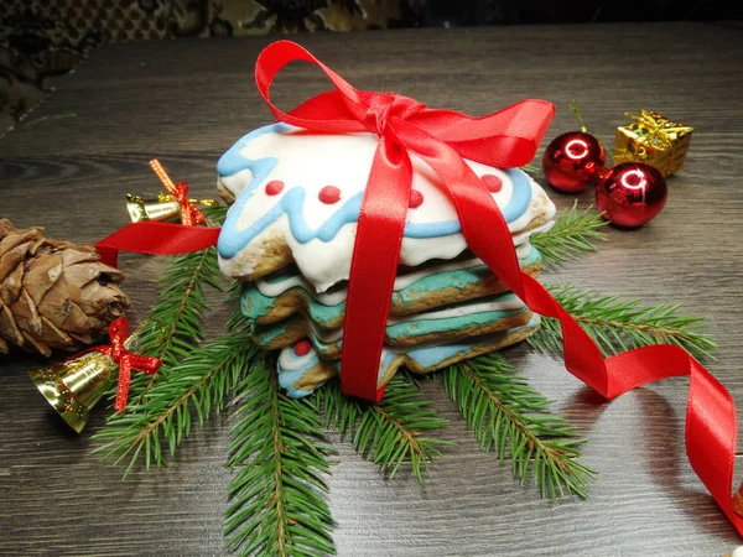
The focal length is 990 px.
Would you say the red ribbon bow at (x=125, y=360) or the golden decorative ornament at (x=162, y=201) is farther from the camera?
Farther: the golden decorative ornament

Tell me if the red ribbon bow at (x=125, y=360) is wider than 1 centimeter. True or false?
True.

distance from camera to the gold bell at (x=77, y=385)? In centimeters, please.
About 30.6 centimeters.

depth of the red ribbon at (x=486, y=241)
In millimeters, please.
Estimated at 285 millimeters.

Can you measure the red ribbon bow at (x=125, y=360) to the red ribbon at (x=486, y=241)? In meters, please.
Approximately 0.120 meters.

